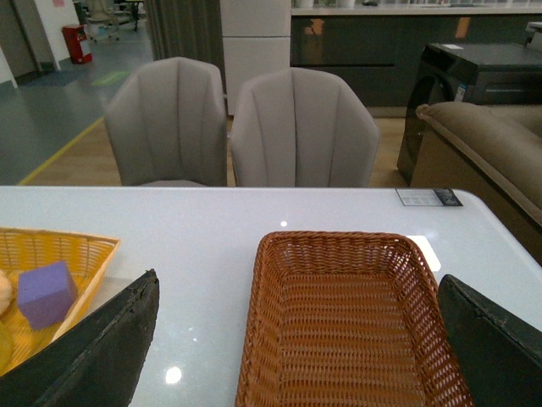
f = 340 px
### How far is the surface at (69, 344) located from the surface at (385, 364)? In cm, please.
Approximately 43.3cm.

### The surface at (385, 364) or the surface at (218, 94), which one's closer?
I'd say the surface at (385, 364).

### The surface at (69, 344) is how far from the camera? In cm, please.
I'd estimate 6.8cm.

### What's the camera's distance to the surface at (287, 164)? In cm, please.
Close to 109.3cm.

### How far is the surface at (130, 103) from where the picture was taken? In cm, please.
Somewhere near 117.2cm.

